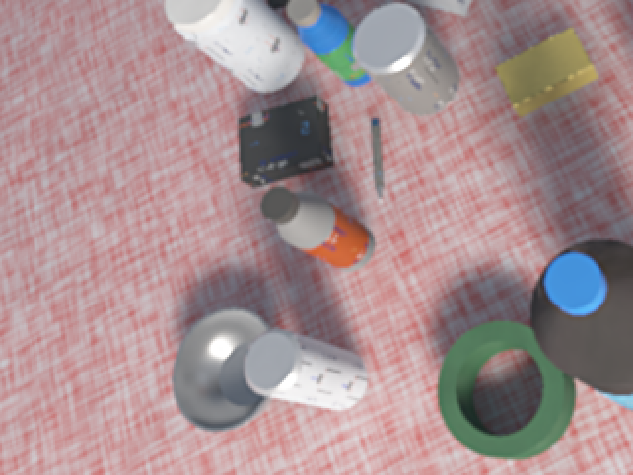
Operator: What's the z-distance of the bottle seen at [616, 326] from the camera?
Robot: 47.2 centimetres
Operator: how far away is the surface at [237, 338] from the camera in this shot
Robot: 90.0 centimetres
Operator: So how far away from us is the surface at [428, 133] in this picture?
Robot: 87.0 centimetres
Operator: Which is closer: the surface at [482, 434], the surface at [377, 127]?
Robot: The surface at [482, 434]
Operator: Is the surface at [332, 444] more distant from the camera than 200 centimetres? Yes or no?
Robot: No
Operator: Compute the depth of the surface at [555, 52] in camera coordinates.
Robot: 79.6 centimetres
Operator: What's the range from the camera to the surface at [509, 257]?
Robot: 79.5 centimetres
